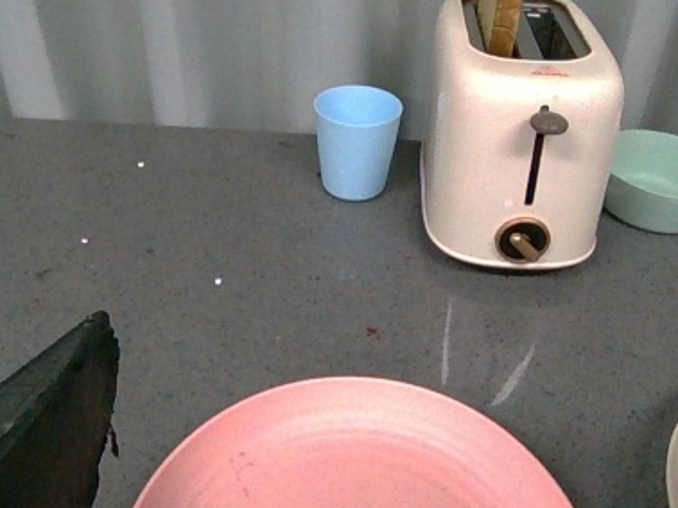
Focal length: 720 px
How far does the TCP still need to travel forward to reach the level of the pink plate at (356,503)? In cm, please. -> Approximately 17 cm.
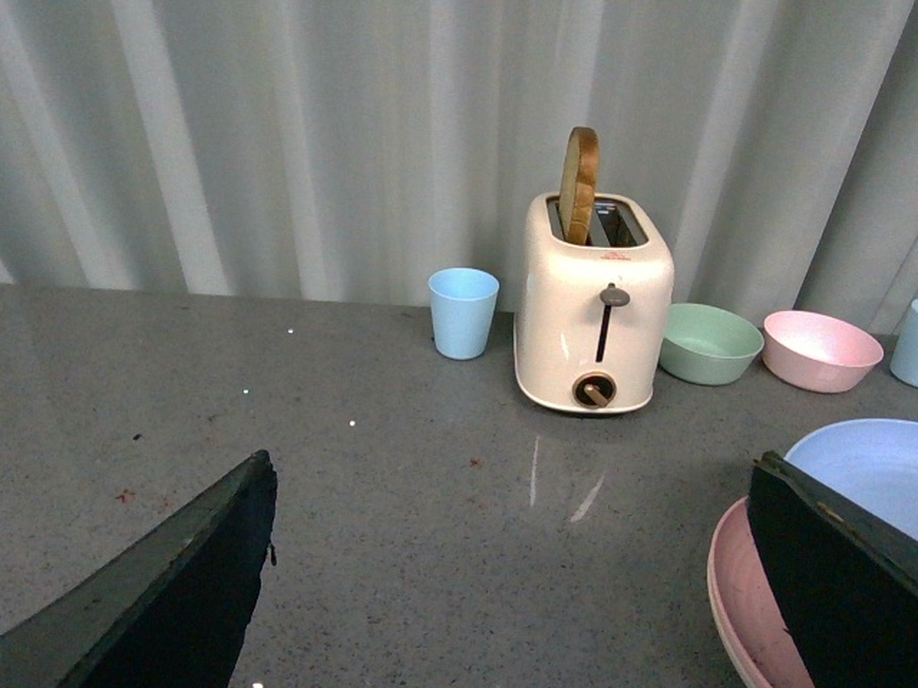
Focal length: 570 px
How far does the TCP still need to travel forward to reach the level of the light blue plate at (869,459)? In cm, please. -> Approximately 25 cm.
